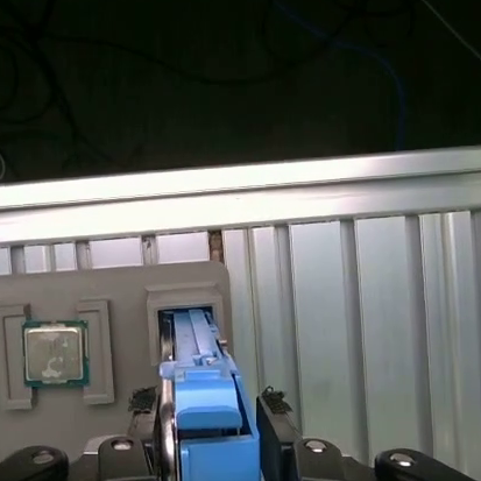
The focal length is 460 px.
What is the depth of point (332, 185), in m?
0.27
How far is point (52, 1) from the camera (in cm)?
107.7
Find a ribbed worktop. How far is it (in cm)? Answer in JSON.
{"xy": [382, 319], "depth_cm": 27.5}
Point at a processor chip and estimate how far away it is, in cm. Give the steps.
Position in the image: (54, 354)
Endpoints: (23, 354), (88, 353)
Size in the image = √((88 - 23)² + (354 - 353)²) = 65 px
True size ≈ 3.6 cm
Distance from the camera = focal length × true size / size in the image = 460 × 3.6 / 65 = 25.5 cm
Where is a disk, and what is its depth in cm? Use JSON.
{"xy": [196, 337], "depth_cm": 18.9}
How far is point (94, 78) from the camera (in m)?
1.08
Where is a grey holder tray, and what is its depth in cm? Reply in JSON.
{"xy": [115, 297], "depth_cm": 26.7}
